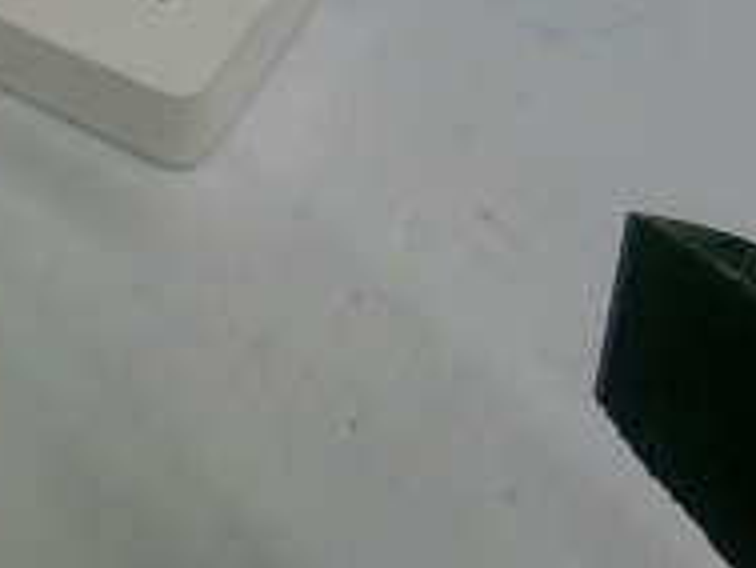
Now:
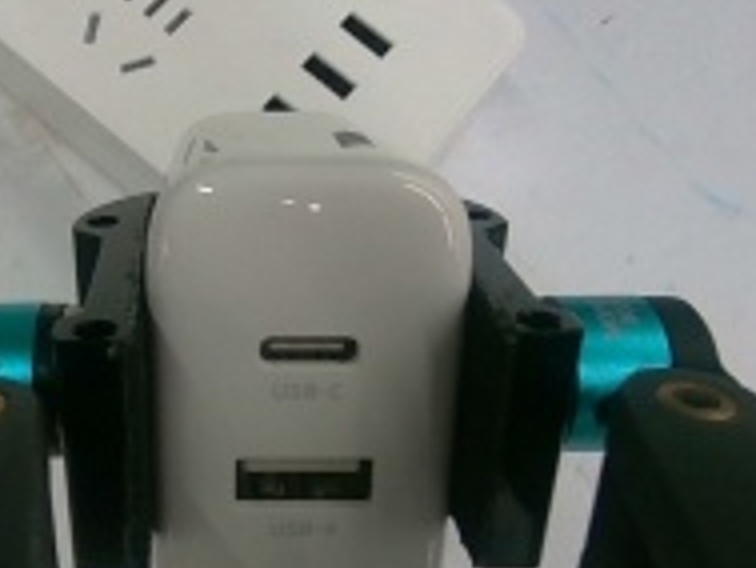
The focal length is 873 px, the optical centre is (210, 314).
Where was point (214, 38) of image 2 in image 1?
out of view
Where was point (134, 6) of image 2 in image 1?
out of view
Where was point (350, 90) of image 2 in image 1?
out of view
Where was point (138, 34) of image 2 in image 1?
out of view
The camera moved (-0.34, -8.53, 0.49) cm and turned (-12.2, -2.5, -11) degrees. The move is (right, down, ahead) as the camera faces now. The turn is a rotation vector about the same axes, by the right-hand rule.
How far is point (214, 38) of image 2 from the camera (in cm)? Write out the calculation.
Same point in image 1: out of view, so can't triangulate
Estimated depth ≈ 19.6 cm
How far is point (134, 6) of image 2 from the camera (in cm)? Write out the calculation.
Same point in image 1: out of view, so can't triangulate
Estimated depth ≈ 19.7 cm
